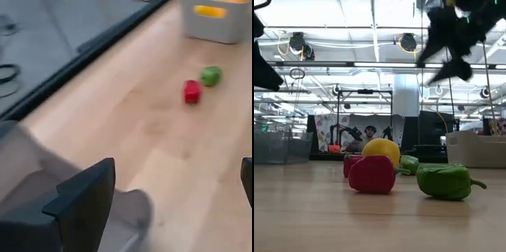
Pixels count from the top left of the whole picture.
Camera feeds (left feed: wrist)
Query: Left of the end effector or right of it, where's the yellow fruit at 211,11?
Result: right
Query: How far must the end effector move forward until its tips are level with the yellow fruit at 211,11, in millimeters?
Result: 391
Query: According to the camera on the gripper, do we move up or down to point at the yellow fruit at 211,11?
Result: up
